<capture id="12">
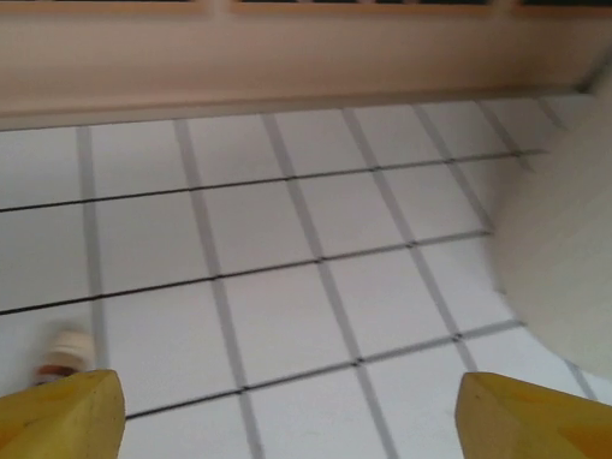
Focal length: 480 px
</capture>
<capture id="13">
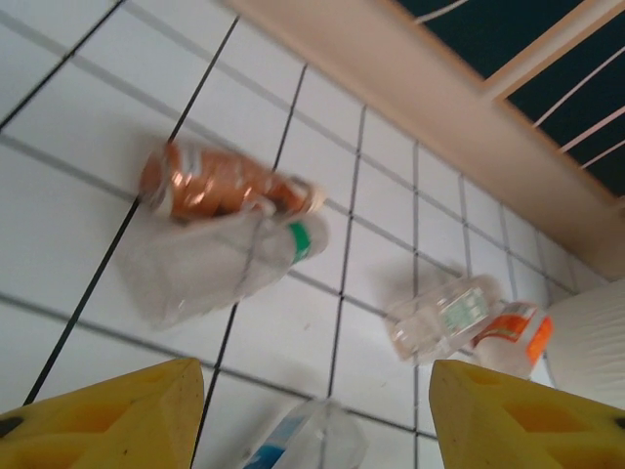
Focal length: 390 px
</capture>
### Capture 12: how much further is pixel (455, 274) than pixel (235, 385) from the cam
~106 mm

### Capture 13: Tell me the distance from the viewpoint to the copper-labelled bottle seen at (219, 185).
~278 mm

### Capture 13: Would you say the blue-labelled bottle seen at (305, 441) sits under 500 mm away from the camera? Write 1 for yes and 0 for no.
1

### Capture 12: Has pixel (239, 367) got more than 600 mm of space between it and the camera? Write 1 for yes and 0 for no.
0

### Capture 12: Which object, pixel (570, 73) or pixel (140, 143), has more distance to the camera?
pixel (570, 73)

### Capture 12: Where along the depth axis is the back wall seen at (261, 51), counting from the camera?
~521 mm

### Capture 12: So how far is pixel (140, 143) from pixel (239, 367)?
~253 mm

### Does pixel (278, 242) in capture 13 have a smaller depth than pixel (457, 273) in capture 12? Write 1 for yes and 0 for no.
1

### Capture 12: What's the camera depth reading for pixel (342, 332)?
~415 mm

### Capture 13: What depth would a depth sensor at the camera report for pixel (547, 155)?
~611 mm

